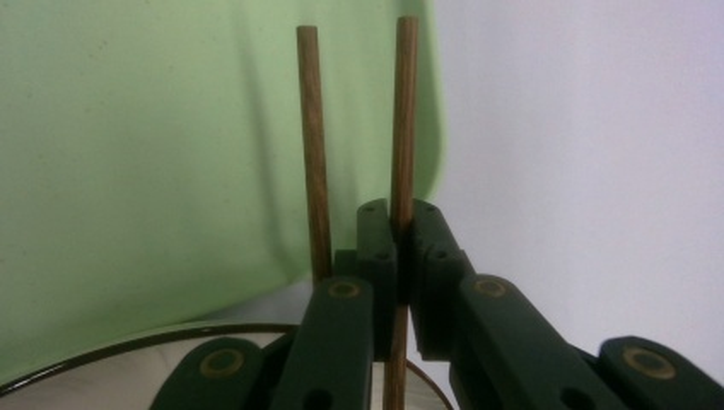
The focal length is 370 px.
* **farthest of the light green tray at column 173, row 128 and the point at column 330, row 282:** light green tray at column 173, row 128
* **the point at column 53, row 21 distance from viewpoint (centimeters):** 9
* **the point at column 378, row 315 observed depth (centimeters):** 8
